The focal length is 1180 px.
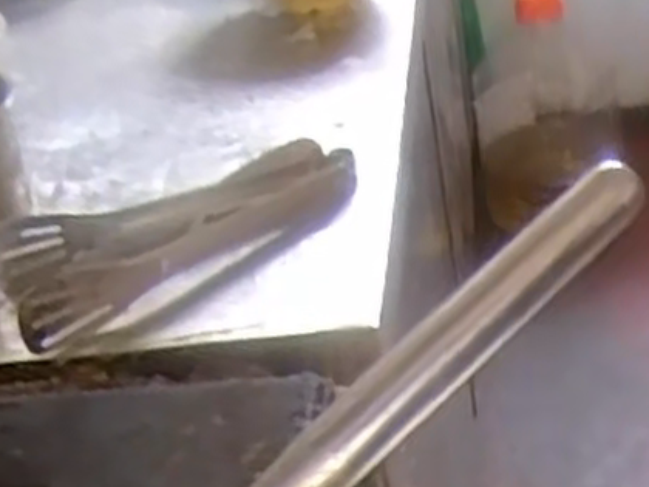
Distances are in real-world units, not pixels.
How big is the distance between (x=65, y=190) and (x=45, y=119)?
0.114 m

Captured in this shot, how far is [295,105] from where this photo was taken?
35.74 inches

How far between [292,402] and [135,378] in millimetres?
139

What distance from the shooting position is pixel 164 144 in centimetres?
86.3

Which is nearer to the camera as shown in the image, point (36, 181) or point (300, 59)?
point (36, 181)

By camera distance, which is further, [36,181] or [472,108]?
[472,108]

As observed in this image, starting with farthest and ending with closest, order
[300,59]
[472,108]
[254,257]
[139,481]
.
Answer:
[472,108]
[300,59]
[254,257]
[139,481]

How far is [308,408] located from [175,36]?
1.897 ft

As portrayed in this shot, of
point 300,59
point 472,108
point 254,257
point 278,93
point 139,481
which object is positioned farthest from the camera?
point 472,108

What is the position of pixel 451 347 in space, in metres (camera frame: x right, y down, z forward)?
(0.033, 0.027, 0.304)

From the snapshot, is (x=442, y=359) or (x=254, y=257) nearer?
(x=442, y=359)

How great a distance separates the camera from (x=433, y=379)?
0.986 feet

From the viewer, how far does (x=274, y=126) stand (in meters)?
0.881

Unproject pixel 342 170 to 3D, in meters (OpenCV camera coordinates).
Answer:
(0.012, -0.046, 0.753)

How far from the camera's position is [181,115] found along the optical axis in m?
0.903

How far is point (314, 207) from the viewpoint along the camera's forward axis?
28.78 inches

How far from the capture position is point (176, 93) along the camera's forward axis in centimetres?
94.2

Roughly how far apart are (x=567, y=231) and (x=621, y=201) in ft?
0.058

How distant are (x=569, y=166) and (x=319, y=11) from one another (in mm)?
1717

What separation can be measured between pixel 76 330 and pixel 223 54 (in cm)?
42.4

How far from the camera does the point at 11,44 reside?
1.046 meters

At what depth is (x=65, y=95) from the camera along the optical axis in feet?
3.187

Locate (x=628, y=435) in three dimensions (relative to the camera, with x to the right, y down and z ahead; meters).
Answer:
(0.475, 0.300, 1.828)
